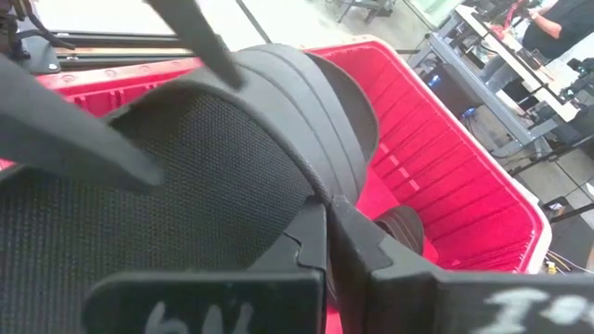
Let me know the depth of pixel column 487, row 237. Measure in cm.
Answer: 53.2
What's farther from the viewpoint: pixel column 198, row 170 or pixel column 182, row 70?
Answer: pixel column 182, row 70
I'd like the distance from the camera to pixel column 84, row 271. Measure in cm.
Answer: 11.5
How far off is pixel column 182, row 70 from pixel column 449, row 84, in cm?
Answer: 272.0
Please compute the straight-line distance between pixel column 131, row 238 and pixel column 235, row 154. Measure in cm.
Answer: 5.5
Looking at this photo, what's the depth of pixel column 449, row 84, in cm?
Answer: 255.2
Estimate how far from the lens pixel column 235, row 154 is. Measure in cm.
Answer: 13.6
